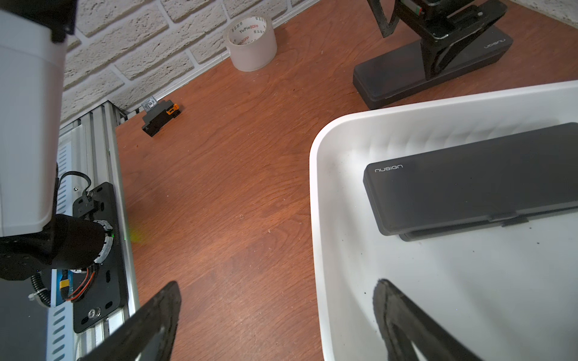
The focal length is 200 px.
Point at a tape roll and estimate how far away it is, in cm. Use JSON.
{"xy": [259, 54], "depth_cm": 38.2}
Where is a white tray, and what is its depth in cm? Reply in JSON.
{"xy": [492, 283], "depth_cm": 19.4}
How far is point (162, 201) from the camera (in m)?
0.325
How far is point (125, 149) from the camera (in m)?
0.390
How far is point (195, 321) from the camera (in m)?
0.246
